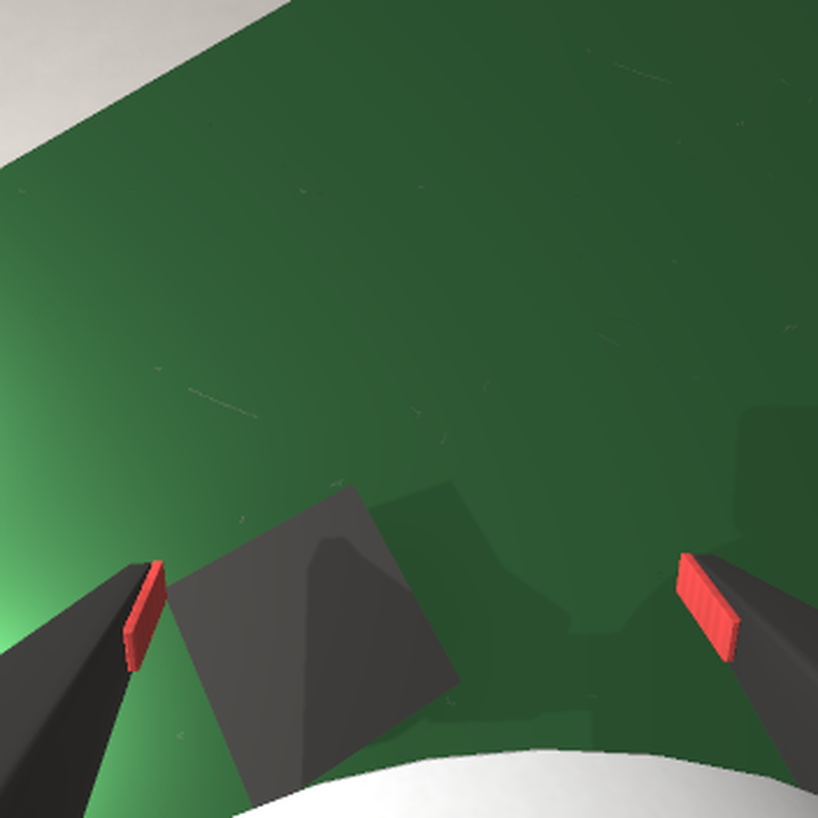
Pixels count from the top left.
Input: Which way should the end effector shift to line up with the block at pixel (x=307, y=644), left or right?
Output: Left.
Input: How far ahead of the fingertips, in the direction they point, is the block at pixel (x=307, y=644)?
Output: 1.0 inches.
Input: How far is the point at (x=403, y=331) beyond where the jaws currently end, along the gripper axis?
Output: 4.8 inches.
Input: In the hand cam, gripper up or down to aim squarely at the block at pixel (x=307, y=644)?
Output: Down.
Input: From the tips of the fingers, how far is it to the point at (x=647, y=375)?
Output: 5.6 inches.
